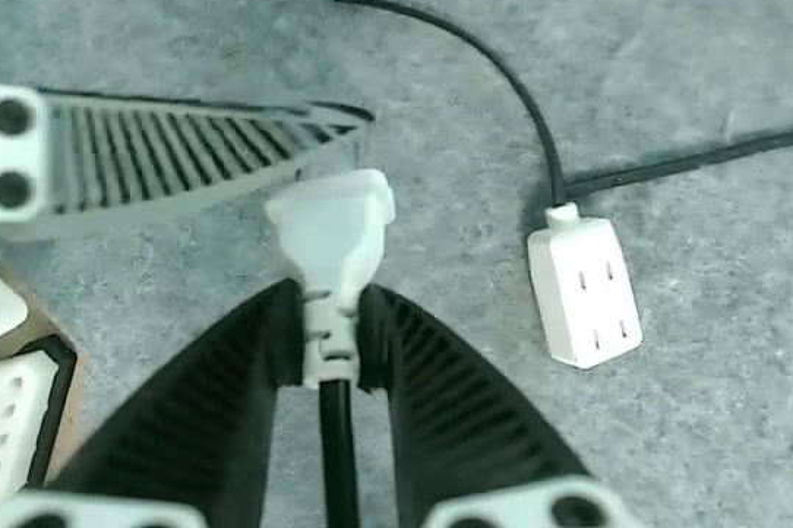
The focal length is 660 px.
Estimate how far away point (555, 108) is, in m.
0.251
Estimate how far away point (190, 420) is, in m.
0.090
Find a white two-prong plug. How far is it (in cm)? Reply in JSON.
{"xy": [329, 228], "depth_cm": 13.8}
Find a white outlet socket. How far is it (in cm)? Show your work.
Location: (585, 293)
Endpoints: (562, 206), (601, 362)
Size in pixels = √((601 - 562)² + (362 - 206)²) = 161 px
True size ≈ 5.6 cm
Depth = focal length · true size / size in pixels = 660 · 5.6 / 161 = 23.0 cm
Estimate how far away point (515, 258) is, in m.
0.252
